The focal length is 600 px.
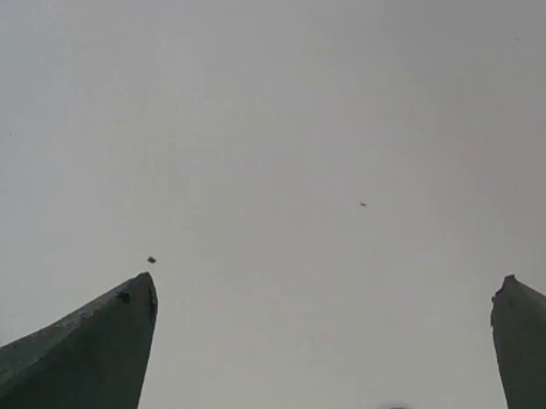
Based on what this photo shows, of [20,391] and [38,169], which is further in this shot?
[38,169]

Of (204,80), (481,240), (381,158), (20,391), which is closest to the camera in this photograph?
(20,391)

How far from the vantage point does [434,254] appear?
1.082ft

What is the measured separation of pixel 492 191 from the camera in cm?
32.0

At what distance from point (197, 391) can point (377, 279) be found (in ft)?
0.452

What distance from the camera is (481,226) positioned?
0.321 m

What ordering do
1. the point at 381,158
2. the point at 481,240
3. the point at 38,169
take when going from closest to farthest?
the point at 481,240
the point at 381,158
the point at 38,169

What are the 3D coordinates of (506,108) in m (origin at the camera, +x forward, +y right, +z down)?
(0.321, 0.128, -0.053)

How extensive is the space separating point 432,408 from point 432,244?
9.0 cm

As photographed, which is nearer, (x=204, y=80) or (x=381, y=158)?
(x=381, y=158)

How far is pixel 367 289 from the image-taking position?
344mm

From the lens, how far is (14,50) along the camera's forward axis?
0.477 m

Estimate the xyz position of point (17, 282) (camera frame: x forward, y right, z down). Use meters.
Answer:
(0.453, -0.184, 0.057)

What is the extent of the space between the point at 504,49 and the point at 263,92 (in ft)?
0.484

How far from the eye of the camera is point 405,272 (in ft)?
1.102

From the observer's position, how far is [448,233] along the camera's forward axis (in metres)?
0.328

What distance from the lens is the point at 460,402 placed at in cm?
31.7

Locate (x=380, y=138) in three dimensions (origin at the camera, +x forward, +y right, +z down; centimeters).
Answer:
(35.0, 6.4, -3.8)

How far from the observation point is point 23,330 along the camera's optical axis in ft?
1.467

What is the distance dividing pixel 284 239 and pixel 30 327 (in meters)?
0.206

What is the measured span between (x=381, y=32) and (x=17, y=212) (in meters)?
0.293

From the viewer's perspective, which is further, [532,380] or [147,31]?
[147,31]

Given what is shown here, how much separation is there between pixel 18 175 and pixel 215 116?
0.168 m
